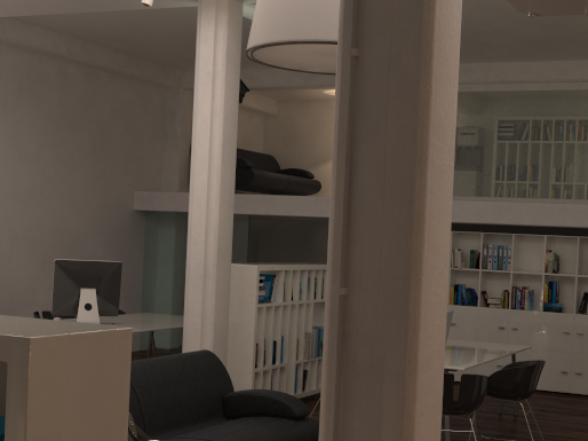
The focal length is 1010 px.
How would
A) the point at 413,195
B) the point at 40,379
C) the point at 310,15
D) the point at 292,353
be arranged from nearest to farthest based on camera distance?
1. the point at 40,379
2. the point at 413,195
3. the point at 310,15
4. the point at 292,353

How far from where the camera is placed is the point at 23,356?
3.24 m

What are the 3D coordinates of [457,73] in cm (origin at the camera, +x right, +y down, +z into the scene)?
(68, -61, 423)

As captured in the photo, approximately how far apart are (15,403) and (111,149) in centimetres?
1536

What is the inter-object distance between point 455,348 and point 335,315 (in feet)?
29.7

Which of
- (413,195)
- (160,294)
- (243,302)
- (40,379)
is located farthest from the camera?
(160,294)

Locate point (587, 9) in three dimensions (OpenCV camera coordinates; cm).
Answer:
(210, -150, 720)

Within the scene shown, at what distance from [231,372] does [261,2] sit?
239 inches

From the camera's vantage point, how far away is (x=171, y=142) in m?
19.7

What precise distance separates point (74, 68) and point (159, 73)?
1.99 metres

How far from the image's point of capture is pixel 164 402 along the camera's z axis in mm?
8837

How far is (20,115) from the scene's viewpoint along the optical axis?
53.2ft

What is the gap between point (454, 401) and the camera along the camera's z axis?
9956 mm

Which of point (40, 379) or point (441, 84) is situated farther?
point (441, 84)

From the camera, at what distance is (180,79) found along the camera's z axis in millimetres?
19561

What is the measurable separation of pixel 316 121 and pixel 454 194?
6.14m

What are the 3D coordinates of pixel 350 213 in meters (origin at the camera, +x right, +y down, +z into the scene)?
(0.23, -0.03, 4.05)

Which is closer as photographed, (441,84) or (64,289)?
(441,84)

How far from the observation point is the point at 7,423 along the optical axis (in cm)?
326

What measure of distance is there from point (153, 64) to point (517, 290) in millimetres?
7787

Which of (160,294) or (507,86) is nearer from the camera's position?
(507,86)

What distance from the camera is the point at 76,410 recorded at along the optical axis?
344 cm

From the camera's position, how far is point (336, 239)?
4.07m
